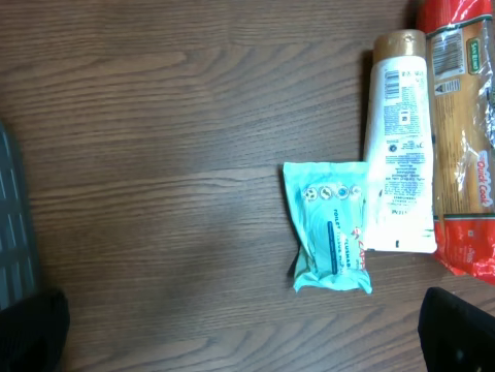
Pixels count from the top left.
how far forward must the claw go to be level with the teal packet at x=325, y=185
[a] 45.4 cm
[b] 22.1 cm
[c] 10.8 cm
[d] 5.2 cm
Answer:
b
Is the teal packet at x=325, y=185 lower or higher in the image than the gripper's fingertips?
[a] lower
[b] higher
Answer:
b
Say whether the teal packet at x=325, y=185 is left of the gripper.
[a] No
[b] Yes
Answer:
a
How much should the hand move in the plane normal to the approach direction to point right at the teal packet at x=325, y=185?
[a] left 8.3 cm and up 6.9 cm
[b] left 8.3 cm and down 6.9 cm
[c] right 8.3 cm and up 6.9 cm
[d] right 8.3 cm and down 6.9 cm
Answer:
d
